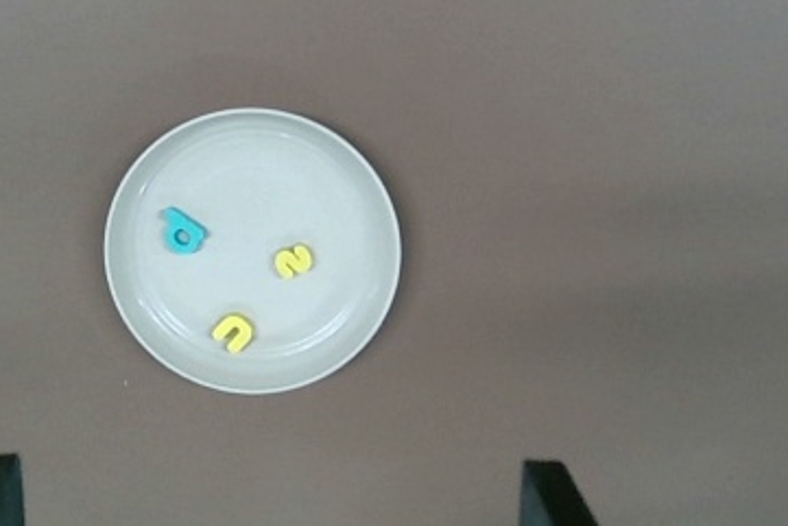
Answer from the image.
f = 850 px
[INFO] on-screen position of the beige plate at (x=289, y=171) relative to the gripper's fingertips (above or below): above
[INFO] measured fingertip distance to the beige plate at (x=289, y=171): 0.414 m
